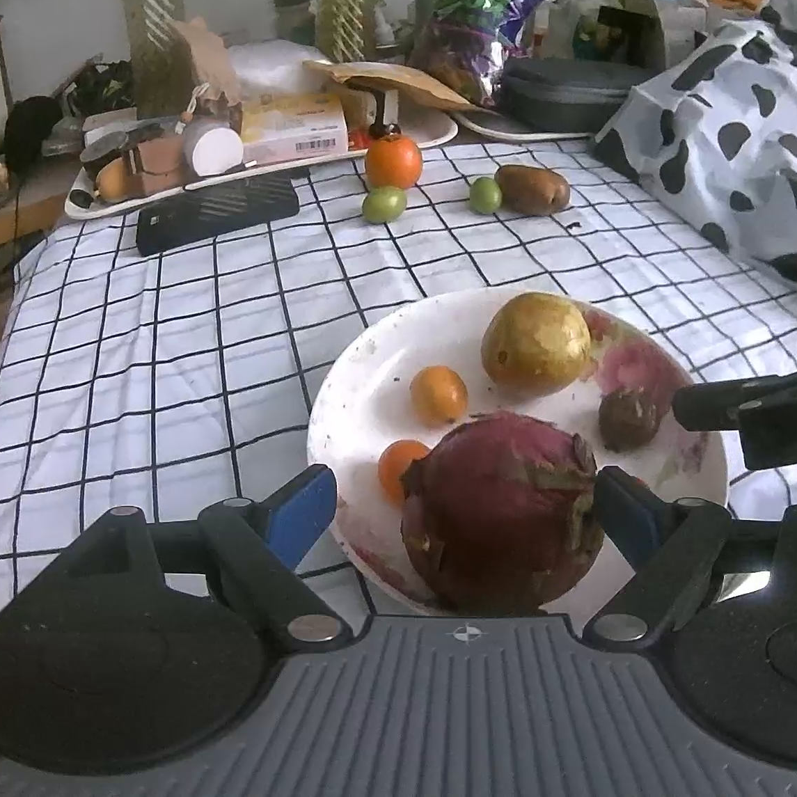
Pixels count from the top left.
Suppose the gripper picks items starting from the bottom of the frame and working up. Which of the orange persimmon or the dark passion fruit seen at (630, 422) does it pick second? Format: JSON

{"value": "the orange persimmon"}

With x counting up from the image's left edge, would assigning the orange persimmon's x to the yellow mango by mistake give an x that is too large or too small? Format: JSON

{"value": "too small"}

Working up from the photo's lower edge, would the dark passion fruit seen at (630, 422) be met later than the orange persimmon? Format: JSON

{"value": "no"}

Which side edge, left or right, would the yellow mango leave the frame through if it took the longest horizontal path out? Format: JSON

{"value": "left"}

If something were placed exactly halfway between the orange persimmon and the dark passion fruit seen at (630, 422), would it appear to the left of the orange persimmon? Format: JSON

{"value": "no"}

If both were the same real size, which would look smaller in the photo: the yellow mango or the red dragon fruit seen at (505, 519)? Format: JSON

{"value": "the yellow mango"}

